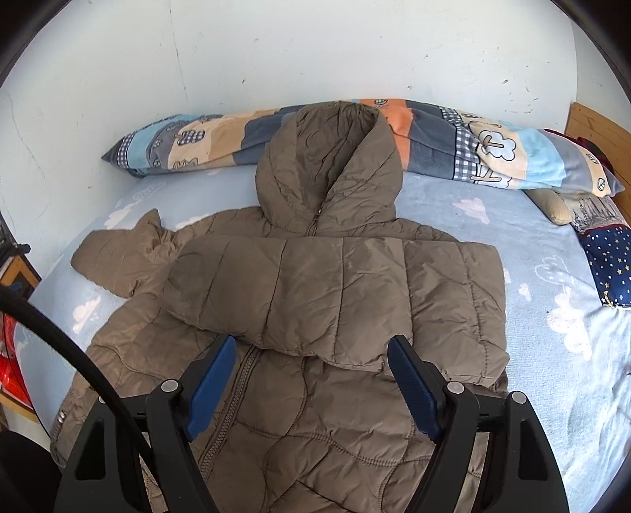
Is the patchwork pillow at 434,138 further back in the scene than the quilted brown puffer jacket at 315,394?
yes

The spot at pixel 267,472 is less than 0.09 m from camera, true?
no

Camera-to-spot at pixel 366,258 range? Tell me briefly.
Looks like 0.265 m.

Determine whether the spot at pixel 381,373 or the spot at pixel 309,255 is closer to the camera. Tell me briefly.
The nearer one is the spot at pixel 381,373.

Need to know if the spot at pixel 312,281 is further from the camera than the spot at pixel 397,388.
yes

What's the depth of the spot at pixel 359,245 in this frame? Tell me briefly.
Approximately 0.282 m.

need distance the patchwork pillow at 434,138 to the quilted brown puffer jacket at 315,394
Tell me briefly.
Around 0.593 m, point to point.

